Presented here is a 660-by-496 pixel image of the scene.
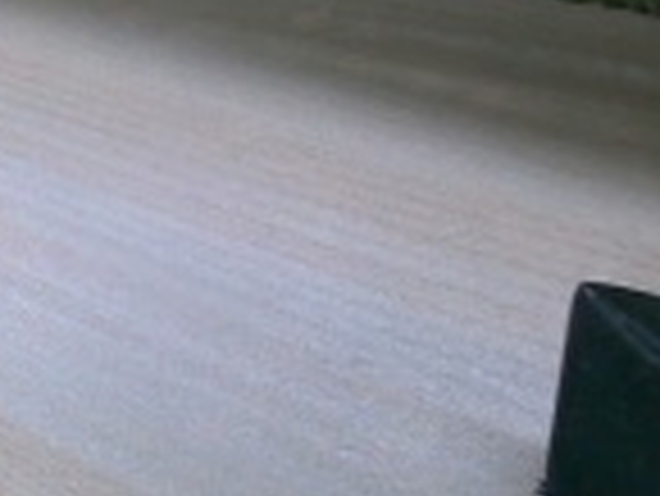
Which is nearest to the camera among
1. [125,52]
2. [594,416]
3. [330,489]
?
[594,416]

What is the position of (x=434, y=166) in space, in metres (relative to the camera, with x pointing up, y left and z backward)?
(0.012, -0.014, -0.147)

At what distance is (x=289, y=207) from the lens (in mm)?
149

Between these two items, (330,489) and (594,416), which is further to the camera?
(330,489)

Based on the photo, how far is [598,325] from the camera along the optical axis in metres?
0.10

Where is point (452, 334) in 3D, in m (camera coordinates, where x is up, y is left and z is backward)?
(-0.011, -0.015, -0.137)

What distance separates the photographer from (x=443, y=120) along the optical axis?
0.15 meters

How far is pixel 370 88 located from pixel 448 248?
0.03m

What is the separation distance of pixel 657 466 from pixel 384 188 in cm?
6.7

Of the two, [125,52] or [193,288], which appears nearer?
[193,288]

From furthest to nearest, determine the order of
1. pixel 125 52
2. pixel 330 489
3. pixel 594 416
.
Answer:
pixel 125 52, pixel 330 489, pixel 594 416

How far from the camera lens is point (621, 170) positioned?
143mm

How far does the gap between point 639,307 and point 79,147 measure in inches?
3.77

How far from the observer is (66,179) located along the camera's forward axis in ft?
0.52

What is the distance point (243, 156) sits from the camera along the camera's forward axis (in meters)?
0.15

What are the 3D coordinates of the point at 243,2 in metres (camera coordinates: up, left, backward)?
(0.041, 0.015, -0.166)

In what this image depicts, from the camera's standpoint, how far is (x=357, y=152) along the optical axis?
15.1cm

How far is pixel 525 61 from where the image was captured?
5.98 inches

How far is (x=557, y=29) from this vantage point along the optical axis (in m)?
0.15

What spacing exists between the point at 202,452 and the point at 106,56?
7.2 centimetres

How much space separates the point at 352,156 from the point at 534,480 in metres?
0.05

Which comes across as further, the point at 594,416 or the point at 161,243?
the point at 161,243

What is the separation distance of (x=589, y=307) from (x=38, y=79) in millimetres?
108
